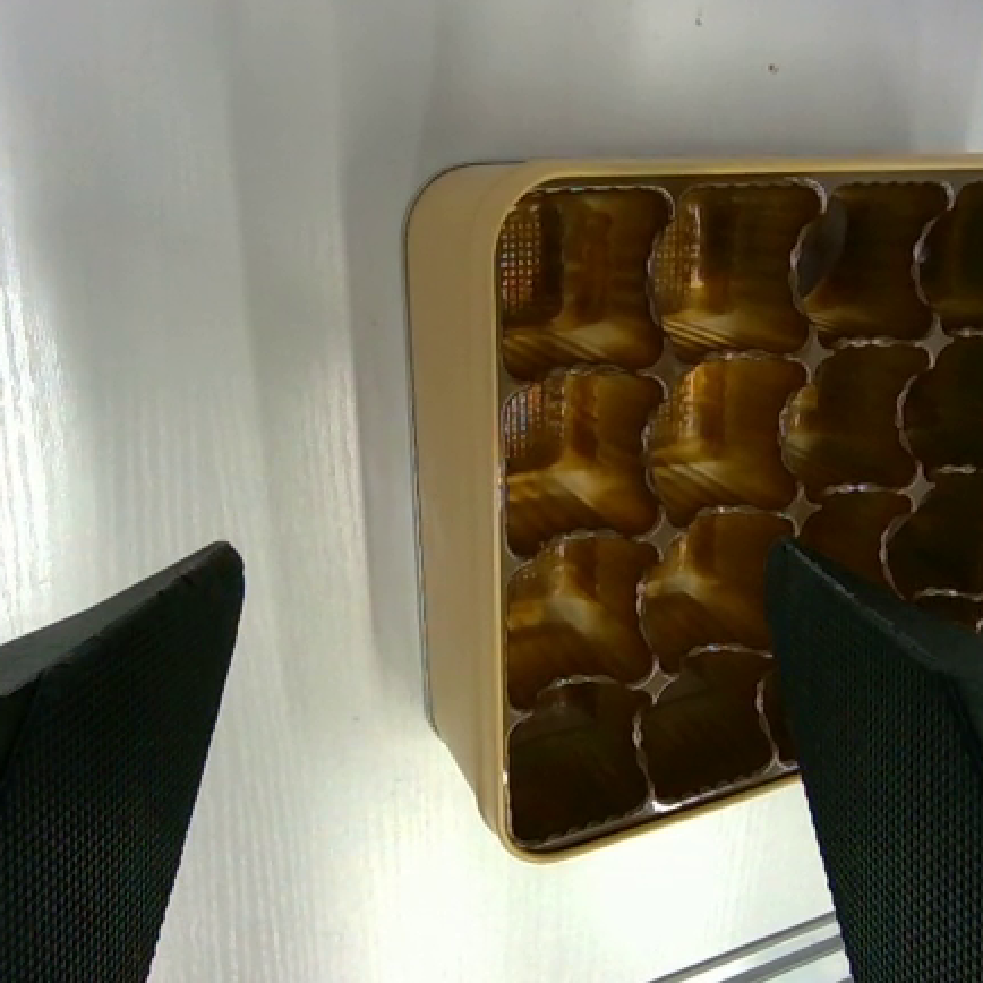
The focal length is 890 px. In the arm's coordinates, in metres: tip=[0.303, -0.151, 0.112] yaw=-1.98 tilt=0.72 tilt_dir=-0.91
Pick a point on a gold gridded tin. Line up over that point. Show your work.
Gold gridded tin: pixel (451, 465)
Spot straight below the gripper: (348, 419)
Error right in the picture ≈ 0.019 m
Error up in the picture ≈ -0.006 m
Picture right, in the arm's axes = (cos(yaw), sin(yaw)) = (cos(-1.98), sin(-1.98)) = (-0.398, -0.917)
Picture up, in the arm's axes = (-sin(yaw), cos(yaw)) = (0.917, -0.398)
Move = error right × picture right + error up × picture up = 0.019 × (-0.398, -0.917) + (-0.006) × (0.917, -0.398) = (-0.013, -0.015) m
New position = tip + move = (0.303, -0.151) + (-0.013, -0.015) = (0.290, -0.166) m
Distance to move = √((-0.013)² + (-0.015)²) = 0.01985 m
Lined up to begin with (within 0.02 m)? 0.01985 < 0.02, so yes
